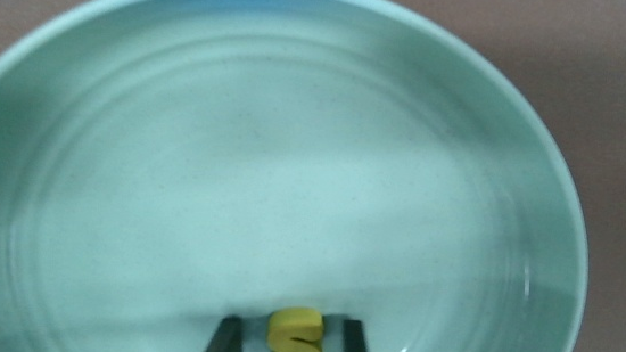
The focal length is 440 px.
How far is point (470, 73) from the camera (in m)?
0.109
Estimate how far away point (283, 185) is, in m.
0.139
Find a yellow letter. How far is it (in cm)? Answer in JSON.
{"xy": [295, 329], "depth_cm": 15.0}
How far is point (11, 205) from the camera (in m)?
0.130
